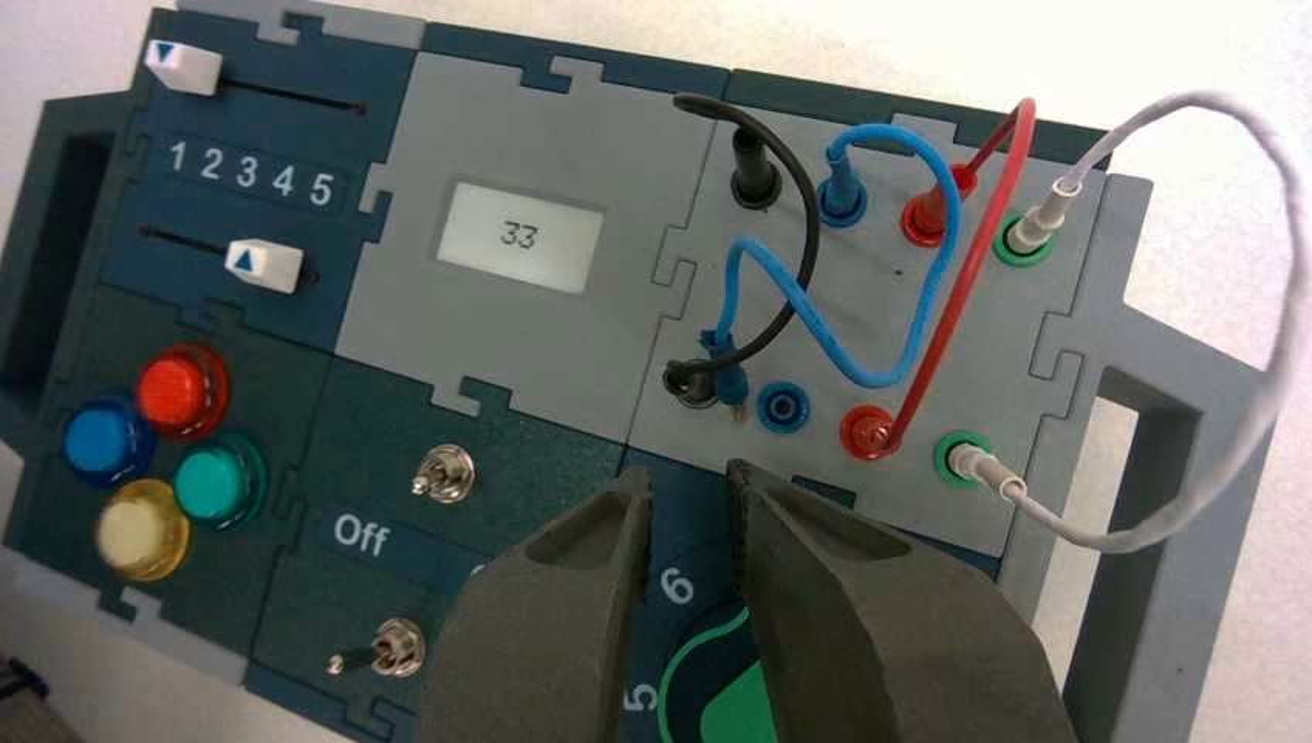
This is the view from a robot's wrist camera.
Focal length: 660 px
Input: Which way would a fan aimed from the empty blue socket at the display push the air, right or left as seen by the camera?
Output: Left
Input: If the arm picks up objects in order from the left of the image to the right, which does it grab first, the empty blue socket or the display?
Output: The display
